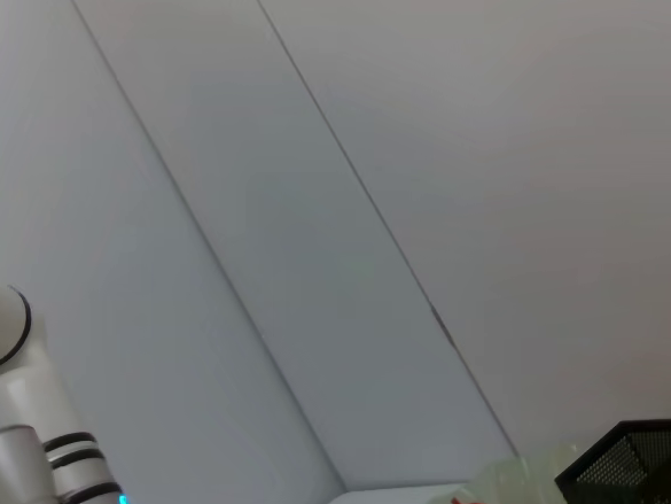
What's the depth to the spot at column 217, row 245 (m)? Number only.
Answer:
1.069
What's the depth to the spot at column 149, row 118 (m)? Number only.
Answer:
1.066
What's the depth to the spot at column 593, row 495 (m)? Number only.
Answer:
0.407
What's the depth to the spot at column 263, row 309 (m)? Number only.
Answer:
1.042
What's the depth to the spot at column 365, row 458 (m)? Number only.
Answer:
0.995
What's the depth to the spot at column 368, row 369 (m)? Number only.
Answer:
0.895
